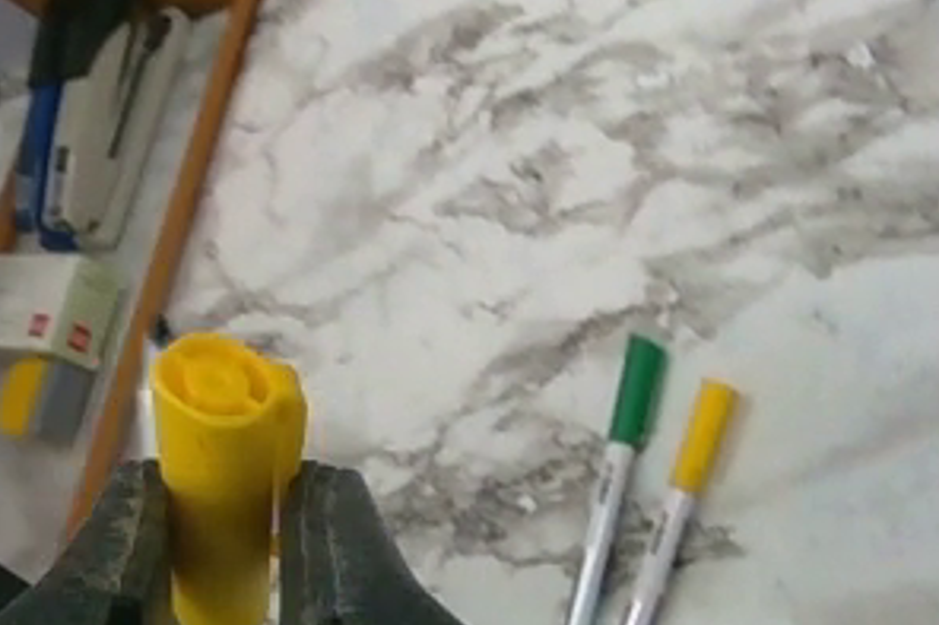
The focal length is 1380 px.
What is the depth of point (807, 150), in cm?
50.1
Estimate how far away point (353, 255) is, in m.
0.643
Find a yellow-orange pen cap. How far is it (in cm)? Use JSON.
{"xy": [712, 410], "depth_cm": 47.9}
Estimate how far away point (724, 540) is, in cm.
46.9
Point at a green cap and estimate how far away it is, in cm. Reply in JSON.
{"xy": [645, 360], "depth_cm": 50.5}
